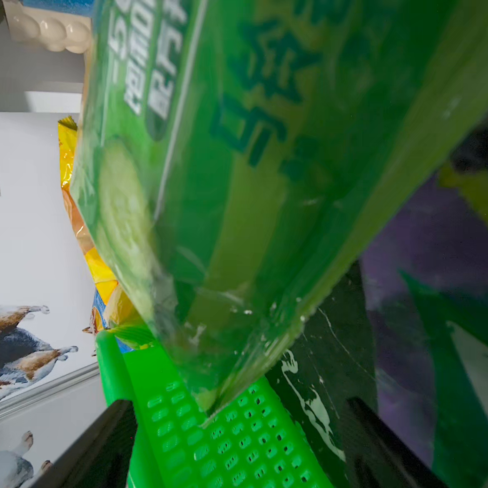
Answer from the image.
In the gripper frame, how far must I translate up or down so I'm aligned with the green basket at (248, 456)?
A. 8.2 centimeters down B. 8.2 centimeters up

A.

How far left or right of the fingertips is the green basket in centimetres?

0.5 centimeters right

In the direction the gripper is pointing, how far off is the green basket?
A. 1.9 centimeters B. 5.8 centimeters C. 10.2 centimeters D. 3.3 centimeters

D.

